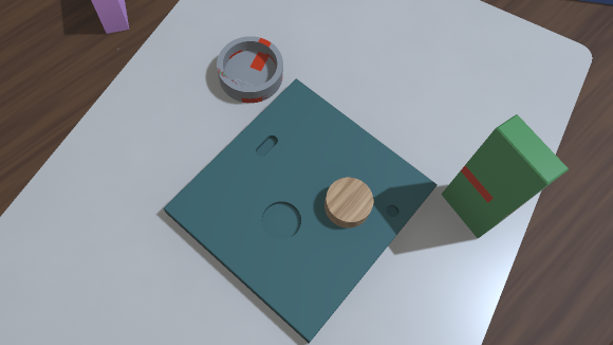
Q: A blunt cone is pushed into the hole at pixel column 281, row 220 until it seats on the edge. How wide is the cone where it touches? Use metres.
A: 0.027 metres
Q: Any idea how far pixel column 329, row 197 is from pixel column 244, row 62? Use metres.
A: 0.134 metres
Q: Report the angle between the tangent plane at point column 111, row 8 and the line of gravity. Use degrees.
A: 0 deg
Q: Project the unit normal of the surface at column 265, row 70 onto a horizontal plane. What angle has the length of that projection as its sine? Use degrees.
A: 0 deg
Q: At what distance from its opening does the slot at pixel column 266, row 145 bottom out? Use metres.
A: 0.005 metres
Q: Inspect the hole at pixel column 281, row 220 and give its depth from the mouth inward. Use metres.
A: 0.004 metres
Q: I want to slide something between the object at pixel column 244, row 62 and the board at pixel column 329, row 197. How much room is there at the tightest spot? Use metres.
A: 0.007 metres
